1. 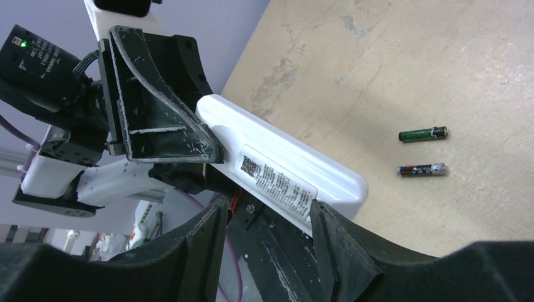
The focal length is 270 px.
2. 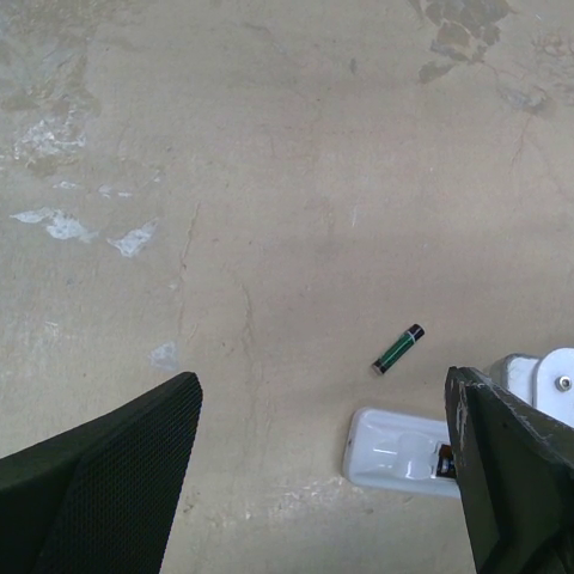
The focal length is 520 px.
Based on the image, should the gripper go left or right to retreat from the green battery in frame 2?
Left.
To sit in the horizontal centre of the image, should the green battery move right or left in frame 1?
Left.
